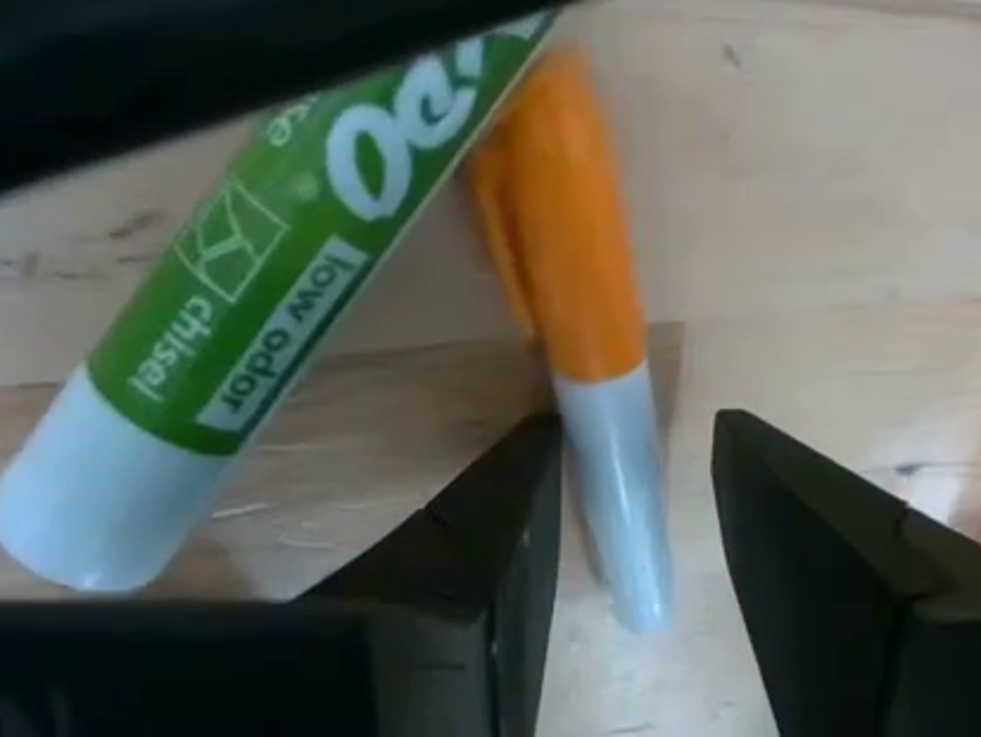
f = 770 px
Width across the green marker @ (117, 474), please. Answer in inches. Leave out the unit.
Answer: 0.6
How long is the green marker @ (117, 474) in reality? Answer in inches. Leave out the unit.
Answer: 2.4
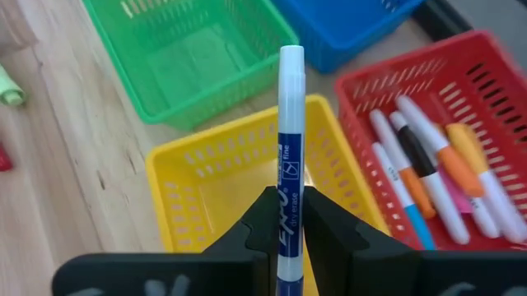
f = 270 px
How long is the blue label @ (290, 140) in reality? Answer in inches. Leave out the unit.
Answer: 1.8
